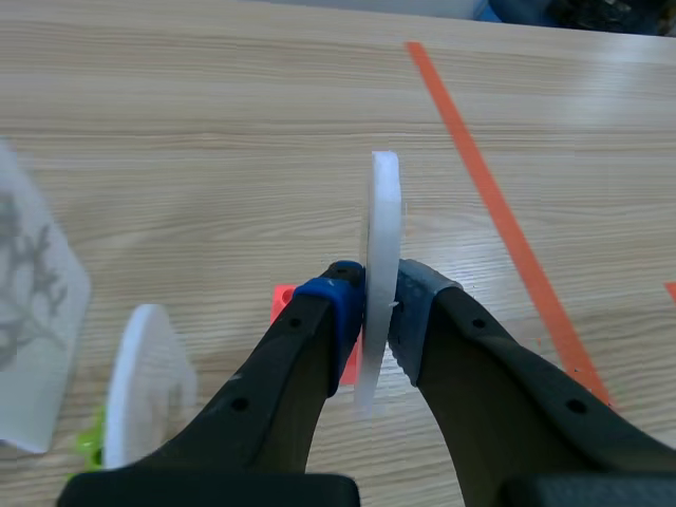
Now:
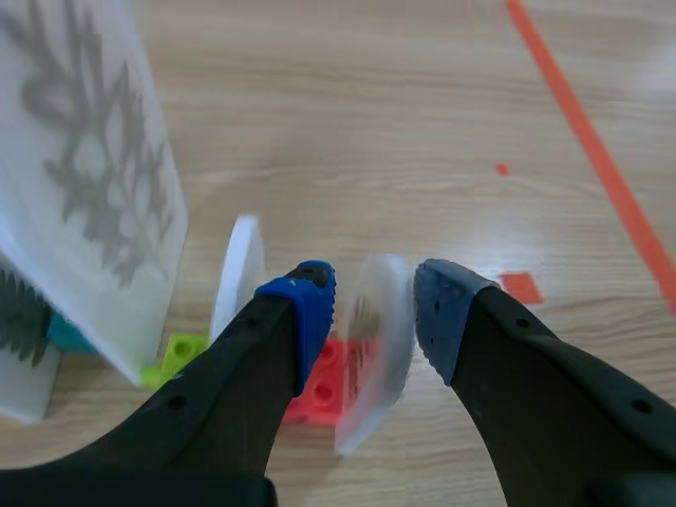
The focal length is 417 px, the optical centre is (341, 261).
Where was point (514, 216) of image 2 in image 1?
[409, 252]
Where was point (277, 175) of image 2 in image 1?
[183, 233]
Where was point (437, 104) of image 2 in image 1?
[340, 149]
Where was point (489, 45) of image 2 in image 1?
[391, 88]
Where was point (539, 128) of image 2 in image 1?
[434, 165]
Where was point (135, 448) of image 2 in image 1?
on the gripper
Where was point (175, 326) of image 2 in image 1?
[82, 391]
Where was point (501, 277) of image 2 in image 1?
hidden
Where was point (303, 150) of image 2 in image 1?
[210, 205]
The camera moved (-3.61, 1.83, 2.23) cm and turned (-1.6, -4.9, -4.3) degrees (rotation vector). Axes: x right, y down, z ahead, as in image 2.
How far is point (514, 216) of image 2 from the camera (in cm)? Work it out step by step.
Same point in image 1: (409, 252)
Lens distortion: small
Corrected for the turn = (409, 252) rotated by (1.6, 4.9, 4.3) degrees = (447, 247)
Disparity in x = 447 - 514 = -67 px
Pixels from centre = 447 - 341 = 106 px
Depth = (focal length * move right - pixels from centre * move ahead) / disparity = (417 * (-3.61) - 106 * 2.23) / (-67) = (-1505.37 - 236.38) / (-67) = -1741.75 / (-67) = 26.0 cm
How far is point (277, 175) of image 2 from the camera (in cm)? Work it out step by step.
Same point in image 1: (183, 233)
Lens distortion: small
Corrected for the turn = (183, 233) rotated by (1.6, 4.9, 4.3) degrees = (225, 212)
Disparity in x = 225 - 277 = -52 px
Pixels from centre = 225 - 341 = -116 px
Depth = (focal length * move right - pixels from centre * move ahead) / disparity = (417 * (-3.61) - (-116) * 2.23) / (-52) = (-1505.37 - (-258.68)) / (-52) = -1246.69 / (-52) = 24.0 cm
